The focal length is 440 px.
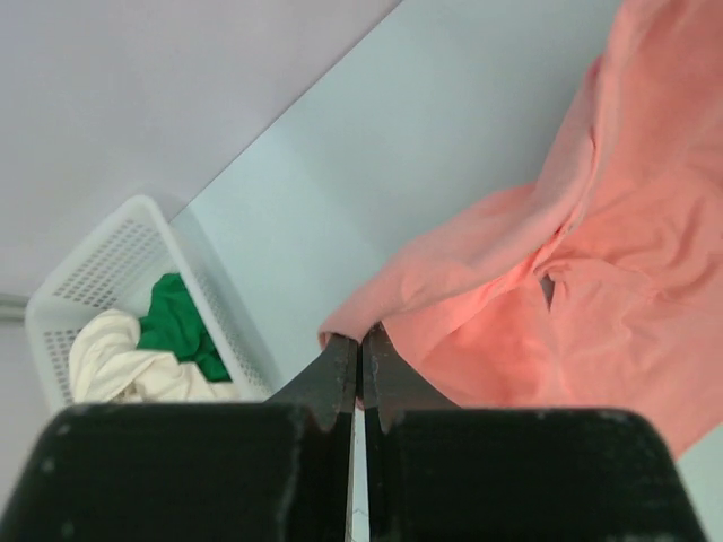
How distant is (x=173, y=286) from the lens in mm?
619

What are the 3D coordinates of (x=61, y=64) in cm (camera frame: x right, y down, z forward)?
(-29.4, -20.3, 42.3)

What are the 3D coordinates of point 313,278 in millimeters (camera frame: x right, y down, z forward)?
(-67, 5, 569)

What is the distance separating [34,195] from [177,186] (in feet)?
0.56

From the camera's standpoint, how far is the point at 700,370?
0.41 m

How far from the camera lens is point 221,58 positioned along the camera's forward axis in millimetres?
515

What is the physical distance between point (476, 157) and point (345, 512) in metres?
0.50

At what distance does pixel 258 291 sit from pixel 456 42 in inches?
16.24

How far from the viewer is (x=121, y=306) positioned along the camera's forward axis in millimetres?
671

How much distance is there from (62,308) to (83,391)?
15.1 cm

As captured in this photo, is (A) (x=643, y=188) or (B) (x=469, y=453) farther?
(A) (x=643, y=188)

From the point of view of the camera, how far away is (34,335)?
59.3 centimetres

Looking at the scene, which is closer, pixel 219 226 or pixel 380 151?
pixel 380 151

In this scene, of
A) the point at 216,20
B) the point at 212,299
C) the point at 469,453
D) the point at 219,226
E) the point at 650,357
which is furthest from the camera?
the point at 219,226

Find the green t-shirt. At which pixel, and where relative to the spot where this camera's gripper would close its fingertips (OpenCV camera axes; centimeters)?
[175,322], offset (-24.6, 4.5, 42.4)

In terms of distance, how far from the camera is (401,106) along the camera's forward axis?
56.7 cm

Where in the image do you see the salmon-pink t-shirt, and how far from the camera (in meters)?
(588, 294), 0.442 meters

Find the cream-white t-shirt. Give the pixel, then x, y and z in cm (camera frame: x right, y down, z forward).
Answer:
[113, 361], at (-29.1, 10.1, 50.6)

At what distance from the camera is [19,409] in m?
0.54

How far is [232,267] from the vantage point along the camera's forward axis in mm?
616

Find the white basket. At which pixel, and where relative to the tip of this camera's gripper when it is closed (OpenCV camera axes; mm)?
(102, 254), offset (-357, -45, 448)
